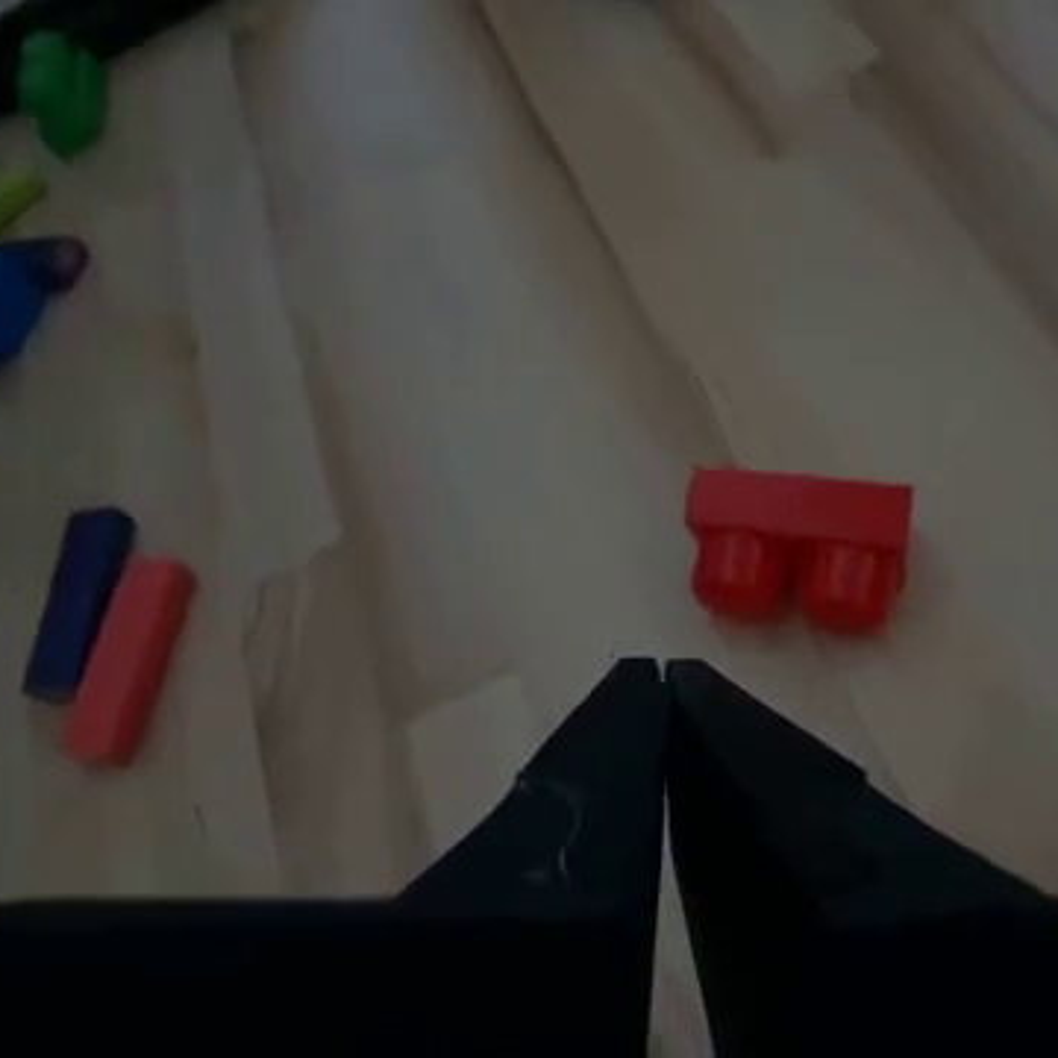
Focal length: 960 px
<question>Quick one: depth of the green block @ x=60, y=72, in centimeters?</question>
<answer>52.3 centimeters</answer>
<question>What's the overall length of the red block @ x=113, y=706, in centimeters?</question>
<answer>7.6 centimeters</answer>
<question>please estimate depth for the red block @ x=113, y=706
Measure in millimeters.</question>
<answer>338 millimeters</answer>
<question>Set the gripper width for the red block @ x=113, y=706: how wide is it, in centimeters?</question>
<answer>2.7 centimeters</answer>
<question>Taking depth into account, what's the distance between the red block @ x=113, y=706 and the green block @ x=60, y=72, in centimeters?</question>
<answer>38.5 centimeters</answer>
